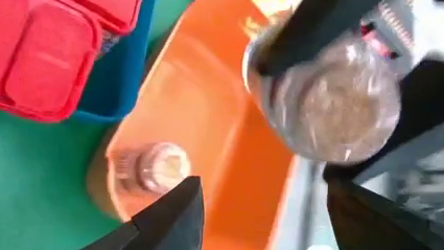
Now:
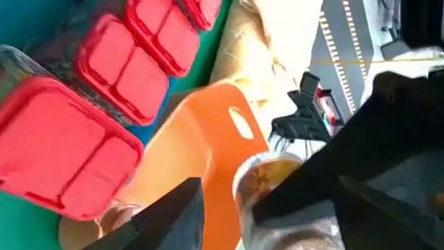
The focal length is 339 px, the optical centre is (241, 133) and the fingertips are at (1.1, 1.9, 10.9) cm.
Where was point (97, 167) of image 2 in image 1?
[42, 41]
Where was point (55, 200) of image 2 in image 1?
out of view
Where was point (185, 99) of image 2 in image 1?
[180, 20]
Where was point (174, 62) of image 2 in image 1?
out of view
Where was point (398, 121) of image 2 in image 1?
out of view
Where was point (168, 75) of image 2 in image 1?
out of view
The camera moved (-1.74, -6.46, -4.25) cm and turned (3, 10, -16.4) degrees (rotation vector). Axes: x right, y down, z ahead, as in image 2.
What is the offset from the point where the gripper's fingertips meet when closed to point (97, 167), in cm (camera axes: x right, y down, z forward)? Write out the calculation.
Match in image 1: (42, 41)
Lens distortion: small
Without the rotation = (42, 41) rotated by (-3, -10, 16.4) degrees = (-5, -17)
Parallax in y = -17 - 167 = -184 px
Pixels from centre = -17 - 133 = -150 px
Depth = (focal length × move down - pixels from centre × move ahead) / parallax = (339 × (-6.46) - (-150) × (-4.25)) / (-184) = (-2189.94 - 637.5) / (-184) = -2827.44 / (-184) = 15.4 cm
Right of the camera = (x - centre x) × depth / focal length = (97 - 241) × 15.4 / 339 = -6.5 cm
Down from the camera = (y - centre y) × depth / focal length = (167 - 133) × 15.4 / 339 = 1.5 cm
Offset = (right, down, depth) - fingertips = (-6.5, 1.5, 15.4) - (1.1, 1.9, 10.9) = (-7.6, -0.4, 4.5) cm
Between the fingers? no
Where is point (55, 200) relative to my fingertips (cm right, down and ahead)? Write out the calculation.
Match in image 1: out of view, so can't triangulate
Depth by eye ≈ 14.8 cm
Right of the camera = (x - centre x) × depth / focal length = (55 - 241) × 14.8 / 339 = -8.1 cm
Down from the camera = (y - centre y) × depth / focal length = (200 - 133) × 14.8 / 339 = 2.9 cm
Offset = (right, down, depth) - fingertips = (-8.1, 2.9, 14.8) - (1.1, 1.9, 10.9) = (-9.2, 1.0, 3.9) cm
Between the fingers? no
